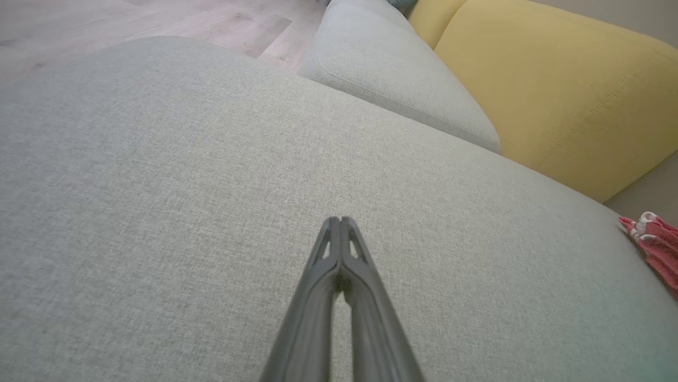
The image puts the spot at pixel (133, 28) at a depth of 107.6 centimeters.
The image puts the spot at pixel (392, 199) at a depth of 24.5 centimeters.
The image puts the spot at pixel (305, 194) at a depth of 21.3 centimeters.
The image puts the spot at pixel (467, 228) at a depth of 25.5 centimeters.
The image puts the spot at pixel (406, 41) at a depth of 100.5 centimeters.
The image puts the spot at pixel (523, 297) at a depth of 22.3 centimeters.
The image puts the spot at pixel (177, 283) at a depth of 14.3 centimeters.
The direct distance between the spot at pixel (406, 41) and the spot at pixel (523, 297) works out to 106.7 centimeters.
